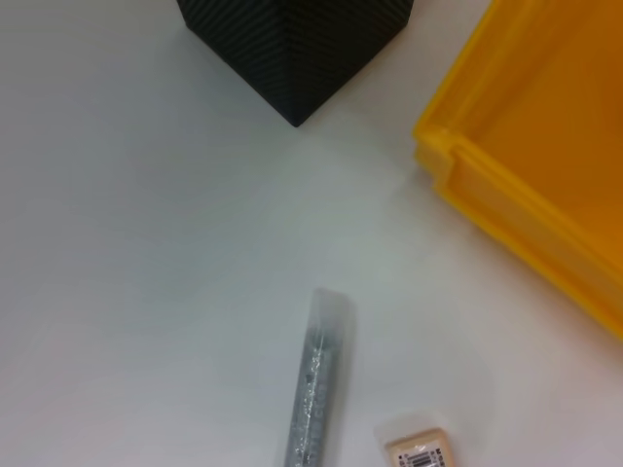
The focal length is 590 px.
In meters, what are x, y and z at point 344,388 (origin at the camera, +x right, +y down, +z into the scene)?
(0.010, 0.060, 0.233)

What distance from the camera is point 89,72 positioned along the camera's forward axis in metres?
0.264

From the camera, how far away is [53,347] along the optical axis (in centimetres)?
23.7

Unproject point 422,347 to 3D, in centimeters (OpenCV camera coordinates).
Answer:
(4.2, 4.5, 23.6)

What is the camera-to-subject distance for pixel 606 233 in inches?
9.53

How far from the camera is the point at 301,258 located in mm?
244

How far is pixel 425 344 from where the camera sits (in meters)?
0.236

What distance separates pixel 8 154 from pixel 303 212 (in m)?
0.129

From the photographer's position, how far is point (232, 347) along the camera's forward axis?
237mm

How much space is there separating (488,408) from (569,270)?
64mm

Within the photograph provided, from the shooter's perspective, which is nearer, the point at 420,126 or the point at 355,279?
the point at 420,126

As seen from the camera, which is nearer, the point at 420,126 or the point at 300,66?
the point at 420,126

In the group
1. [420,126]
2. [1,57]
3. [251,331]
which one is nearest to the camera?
[420,126]

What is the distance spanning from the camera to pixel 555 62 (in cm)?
25.8

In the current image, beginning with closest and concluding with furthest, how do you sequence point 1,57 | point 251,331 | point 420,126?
point 420,126 < point 251,331 < point 1,57

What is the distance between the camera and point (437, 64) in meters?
0.262

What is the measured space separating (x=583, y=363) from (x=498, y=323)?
0.035 m

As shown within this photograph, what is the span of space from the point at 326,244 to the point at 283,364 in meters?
0.052

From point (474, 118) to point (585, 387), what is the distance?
0.114 meters

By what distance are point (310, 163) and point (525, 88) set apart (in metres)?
0.098

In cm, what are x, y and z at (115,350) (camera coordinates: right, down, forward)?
(-8.1, 4.6, 23.7)

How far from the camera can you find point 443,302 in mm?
240
